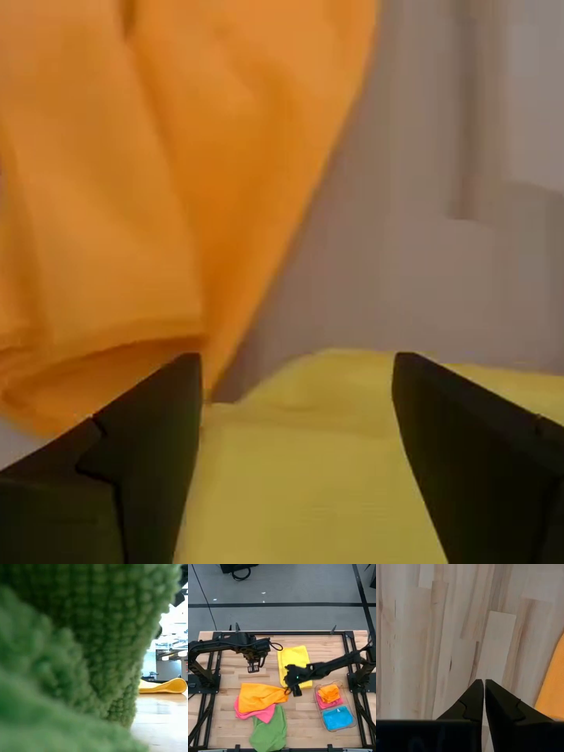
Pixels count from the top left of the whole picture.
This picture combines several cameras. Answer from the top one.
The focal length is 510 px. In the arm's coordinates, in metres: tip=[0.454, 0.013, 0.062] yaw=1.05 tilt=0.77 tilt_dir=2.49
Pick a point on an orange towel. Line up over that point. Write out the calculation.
Orange towel: at (121, 187)
Spot straight below the gripper: (267, 415)
Gap right in the image ≈ -0.050 m
Gap up in the image ≈ 0.063 m
Image right, in the arm's axes = (cos(yaw), sin(yaw)) = (cos(1.05), sin(1.05)) = (0.498, 0.867)
Image up, in the arm's axes = (-sin(yaw), cos(yaw)) = (-0.867, 0.498)
Move = gap right · image right + gap up · image up = -0.050 · (0.498, 0.867) + 0.063 · (-0.867, 0.498) = (-0.080, -0.012) m
Goal = tip + move = (0.454, 0.013) + (-0.080, -0.012) = (0.374, 0.001) m
Length of the move = √((-0.080)² + (-0.012)²) = 0.081 m
Already lined up (within 0.02 m)? 0.081 ≥ 0.02, so no
